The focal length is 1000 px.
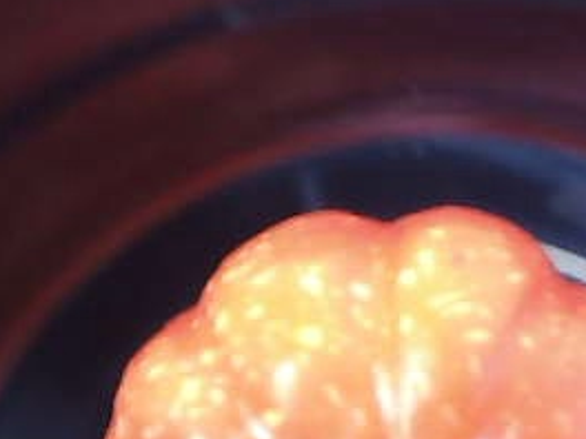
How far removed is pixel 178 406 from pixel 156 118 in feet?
0.258

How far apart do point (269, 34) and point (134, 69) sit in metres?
0.023

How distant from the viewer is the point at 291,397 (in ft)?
0.352

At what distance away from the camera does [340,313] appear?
0.366ft

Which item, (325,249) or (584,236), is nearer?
(325,249)

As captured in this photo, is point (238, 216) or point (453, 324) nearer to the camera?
point (453, 324)

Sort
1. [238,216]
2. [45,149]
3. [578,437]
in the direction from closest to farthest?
[578,437]
[45,149]
[238,216]

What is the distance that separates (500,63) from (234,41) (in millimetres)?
46

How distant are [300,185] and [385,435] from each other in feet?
0.308

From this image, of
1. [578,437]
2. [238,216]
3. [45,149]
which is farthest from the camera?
[238,216]

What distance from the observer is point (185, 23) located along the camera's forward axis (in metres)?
0.166

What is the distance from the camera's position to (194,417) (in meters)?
0.110

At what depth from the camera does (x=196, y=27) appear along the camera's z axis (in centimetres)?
16.7

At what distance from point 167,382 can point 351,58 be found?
0.273 ft

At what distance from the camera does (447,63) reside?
0.178m

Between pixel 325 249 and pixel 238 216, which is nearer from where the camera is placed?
pixel 325 249

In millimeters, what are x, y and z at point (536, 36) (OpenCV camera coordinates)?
(41, -31, 169)

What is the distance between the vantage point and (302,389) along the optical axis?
4.23 inches

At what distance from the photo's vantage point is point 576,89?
6.88 inches

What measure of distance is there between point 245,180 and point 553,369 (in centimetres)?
9.7

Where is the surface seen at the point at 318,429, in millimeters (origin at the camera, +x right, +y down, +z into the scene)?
(3, 22, 106)

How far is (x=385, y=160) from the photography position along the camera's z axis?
0.192m

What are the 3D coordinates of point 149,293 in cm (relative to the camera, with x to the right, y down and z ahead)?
(-2.7, 1.4, 19.5)
